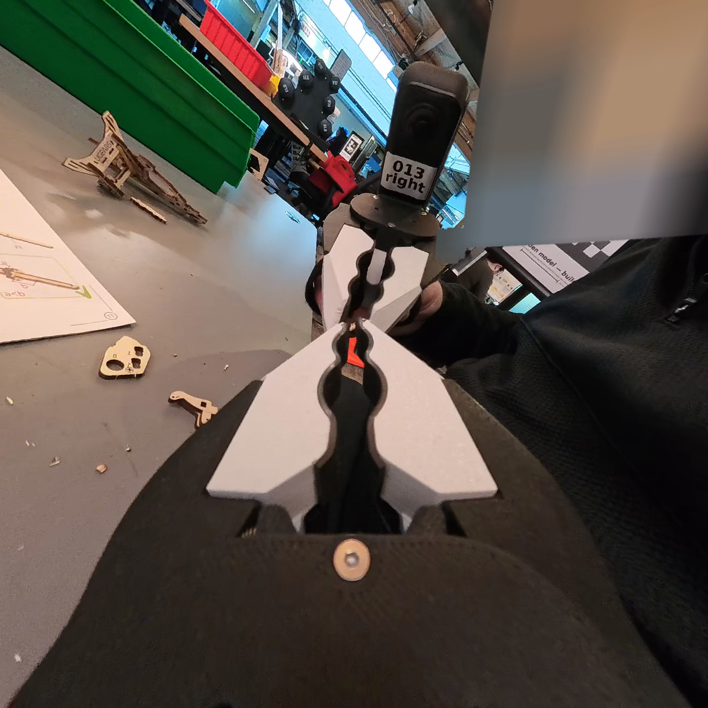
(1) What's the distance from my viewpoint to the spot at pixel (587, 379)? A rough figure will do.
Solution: 7 inches
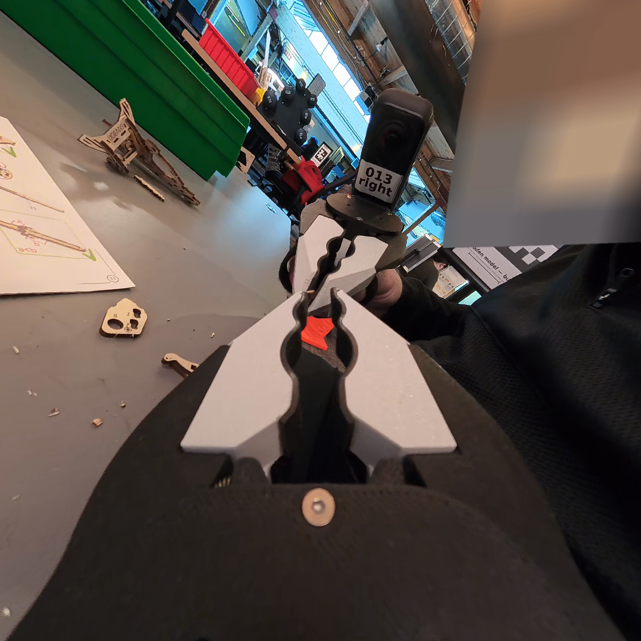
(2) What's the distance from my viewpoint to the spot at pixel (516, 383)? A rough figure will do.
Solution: 8 inches
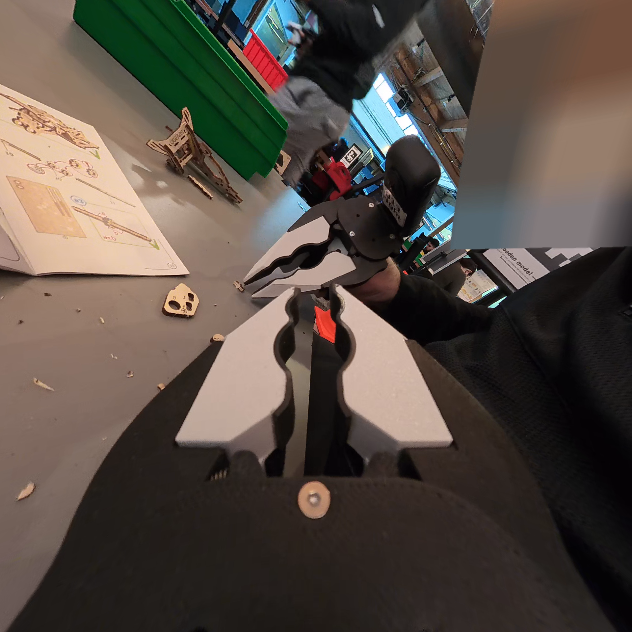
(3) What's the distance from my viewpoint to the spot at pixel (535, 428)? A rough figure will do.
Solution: 7 inches
